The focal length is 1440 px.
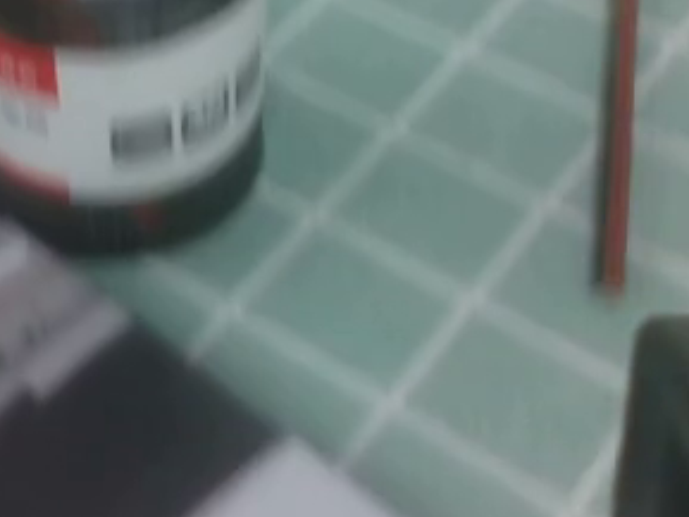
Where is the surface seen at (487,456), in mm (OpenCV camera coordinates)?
(32, 45, 341)

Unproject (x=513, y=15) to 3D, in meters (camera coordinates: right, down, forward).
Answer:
(0.050, -0.073, 0.434)

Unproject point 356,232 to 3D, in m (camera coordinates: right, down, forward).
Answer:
(0.003, -0.007, 0.379)

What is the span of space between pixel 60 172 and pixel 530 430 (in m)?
0.126

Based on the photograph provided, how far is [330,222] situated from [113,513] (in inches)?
4.12

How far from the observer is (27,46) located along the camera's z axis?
0.316 m

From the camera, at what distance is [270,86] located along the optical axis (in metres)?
0.411

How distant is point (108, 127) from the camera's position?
0.335 meters

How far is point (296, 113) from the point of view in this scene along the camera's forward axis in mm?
405

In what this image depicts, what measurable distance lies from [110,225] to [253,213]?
4.2 cm

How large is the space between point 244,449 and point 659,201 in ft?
0.447

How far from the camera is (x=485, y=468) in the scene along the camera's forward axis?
0.339m

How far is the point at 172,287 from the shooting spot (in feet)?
1.198

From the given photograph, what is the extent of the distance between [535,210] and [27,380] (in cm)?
14.1

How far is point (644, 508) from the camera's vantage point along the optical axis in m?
0.114

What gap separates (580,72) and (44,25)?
0.172 m

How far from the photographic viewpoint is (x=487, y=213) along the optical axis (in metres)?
0.386

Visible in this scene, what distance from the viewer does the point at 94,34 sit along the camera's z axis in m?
0.313

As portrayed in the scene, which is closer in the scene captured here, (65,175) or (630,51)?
(65,175)

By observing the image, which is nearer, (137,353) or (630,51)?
(137,353)
